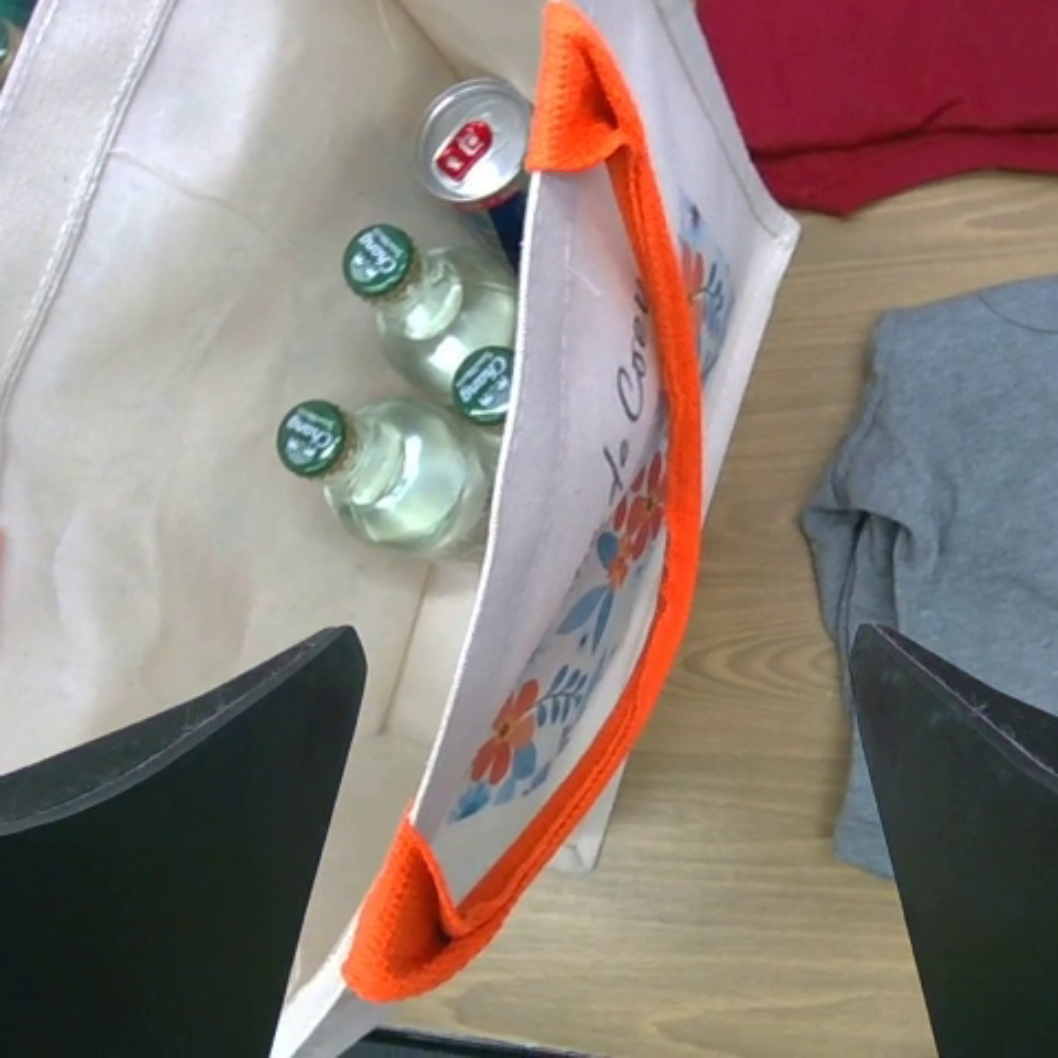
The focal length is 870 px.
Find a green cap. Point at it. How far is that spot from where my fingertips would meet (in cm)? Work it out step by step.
Where the fingertips would meet: pixel (600, 648), depth ≈ 14.9 cm
Green cap: pixel (378, 258), depth ≈ 29.9 cm
Forward = object depth - fingertip depth = 29.9 - 14.9 = 15.0 cm
Right of the fingertips ≈ -8.4 cm
Down from the fingertips ≈ -11.5 cm
Straight-line distance = √(forward² + right² + down²) = √(15.0² + (-8.4)² + (-11.5)²) = 20.7 cm
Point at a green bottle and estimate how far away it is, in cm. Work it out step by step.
Pixel: (402, 468)
Opposite edges: (373, 540), (394, 400)
Size in the image = √((394 - 373)² + (540 - 400)²) = 142 px
Actual size ≈ 5.5 cm
Distance = focal length · actual size / size in the image = 870 · 5.5 / 142 = 33.7 cm
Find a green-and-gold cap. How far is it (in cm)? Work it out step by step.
Pixel: (481, 384)
Opposite edges: (482, 349), (482, 424)
Size in the image = 424 - 349 = 75 px
Actual size ≈ 2.5 cm
Distance = focal length · actual size / size in the image = 870 · 2.5 / 75 = 29.0 cm
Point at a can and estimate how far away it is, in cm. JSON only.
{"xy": [477, 131], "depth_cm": 33.8}
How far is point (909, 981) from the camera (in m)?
0.38
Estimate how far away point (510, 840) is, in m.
0.26
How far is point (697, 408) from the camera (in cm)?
28.6
